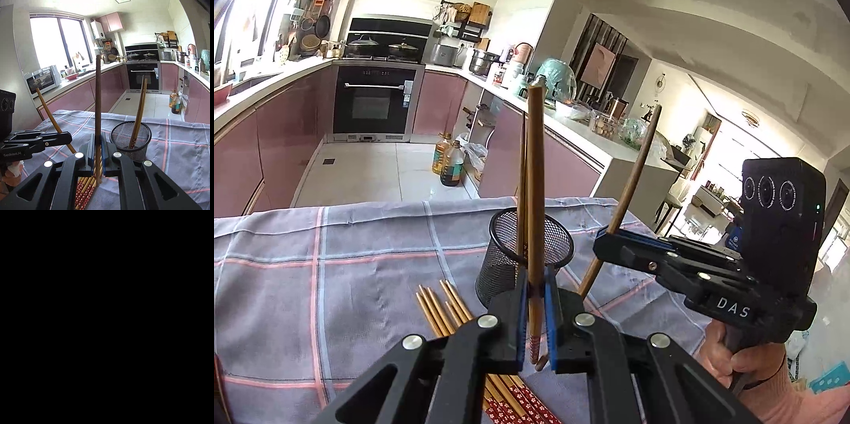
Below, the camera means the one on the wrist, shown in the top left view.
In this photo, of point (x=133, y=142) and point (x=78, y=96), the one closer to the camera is point (x=133, y=142).
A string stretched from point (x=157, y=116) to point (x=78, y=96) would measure 1.25 m.
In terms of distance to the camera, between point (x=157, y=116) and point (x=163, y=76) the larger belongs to point (x=163, y=76).
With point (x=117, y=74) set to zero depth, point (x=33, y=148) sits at -1.92 m.
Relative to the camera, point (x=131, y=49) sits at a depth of 2.28 m.
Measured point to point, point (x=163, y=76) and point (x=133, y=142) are 2.21 m apart.
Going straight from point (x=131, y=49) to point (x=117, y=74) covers 0.99 m.
